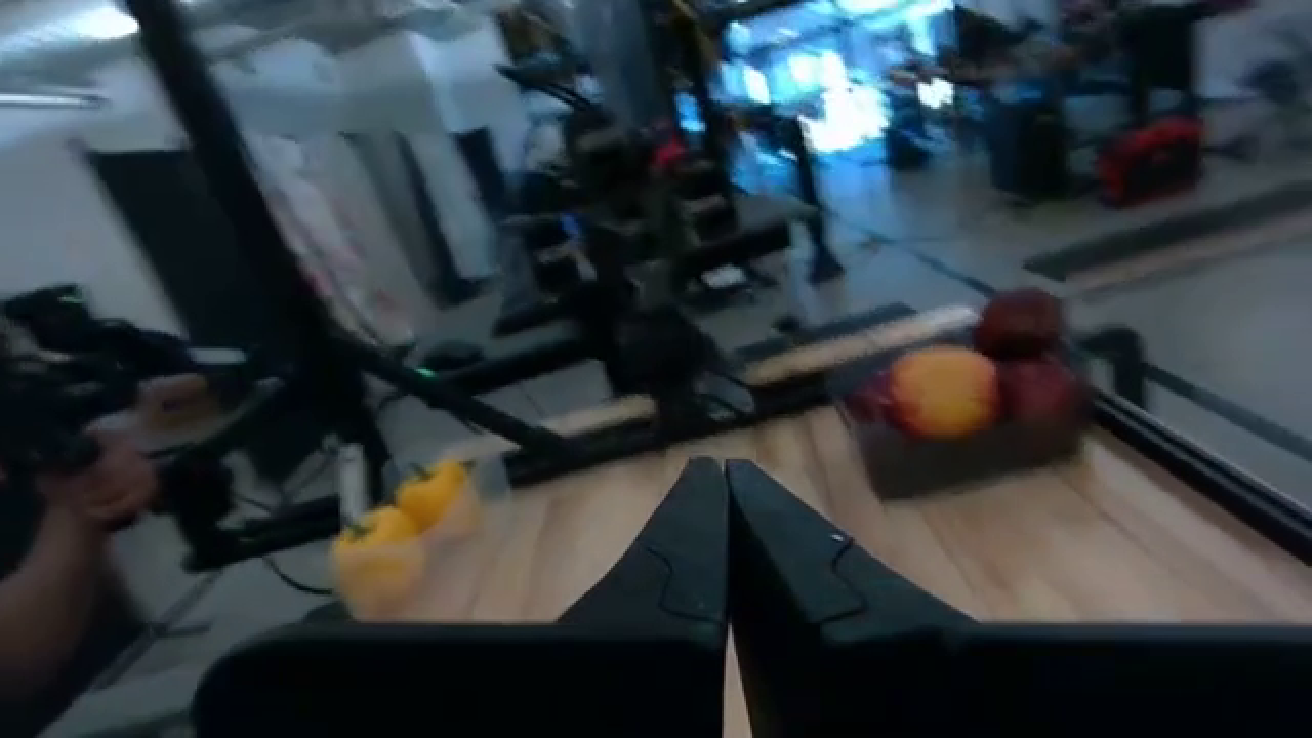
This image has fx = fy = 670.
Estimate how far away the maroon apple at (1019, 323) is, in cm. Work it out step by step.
Actual size ≈ 6.9 cm
Edges: (976, 323), (1064, 323)
Size in pixels = 1064 - 976 = 88 px
Depth = focal length · actual size / size in pixels = 670 · 6.9 / 88 = 52.5 cm
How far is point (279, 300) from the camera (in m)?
0.703
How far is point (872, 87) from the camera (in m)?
4.533
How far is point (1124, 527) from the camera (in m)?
0.461
